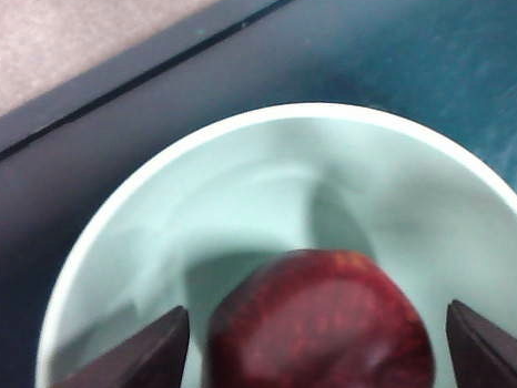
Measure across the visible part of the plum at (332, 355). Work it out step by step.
True size ≈ 5.2 cm
Edge pixels: (206, 355), (433, 355)
Apparent size = 433 − 206 = 227 px
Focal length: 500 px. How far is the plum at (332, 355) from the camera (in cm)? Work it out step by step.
Distance = focal length × true size ÷ apparent size = 500 × 5.2 ÷ 227 = 11.5 cm
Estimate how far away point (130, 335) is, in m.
0.144
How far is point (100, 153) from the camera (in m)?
0.167
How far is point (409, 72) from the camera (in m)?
0.183
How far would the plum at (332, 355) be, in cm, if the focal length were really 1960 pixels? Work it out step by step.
Distance = focal length × true size ÷ apparent size = 1960 × 5.2 ÷ 227 = 44.9 cm
